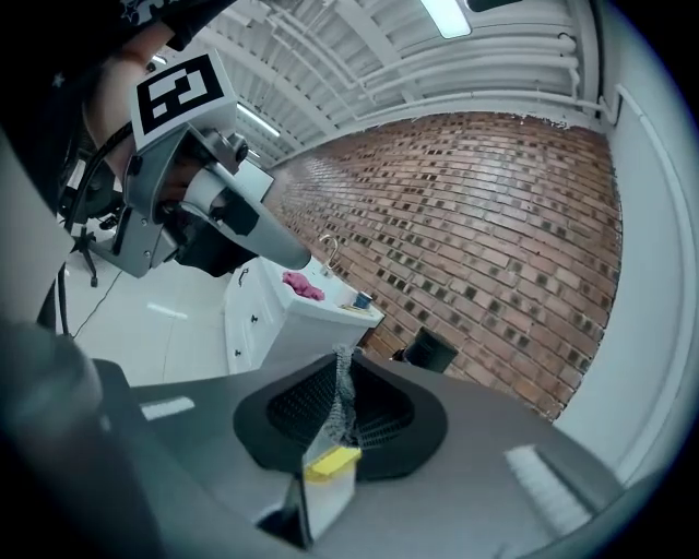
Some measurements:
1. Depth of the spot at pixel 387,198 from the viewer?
~101.0 cm
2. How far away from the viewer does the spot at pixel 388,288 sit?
~80.9 cm
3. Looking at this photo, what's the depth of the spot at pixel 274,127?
~298.4 cm
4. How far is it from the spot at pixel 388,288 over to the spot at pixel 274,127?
~461.6 cm
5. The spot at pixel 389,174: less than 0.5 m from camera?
nope
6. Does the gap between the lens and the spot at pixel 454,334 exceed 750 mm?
nope
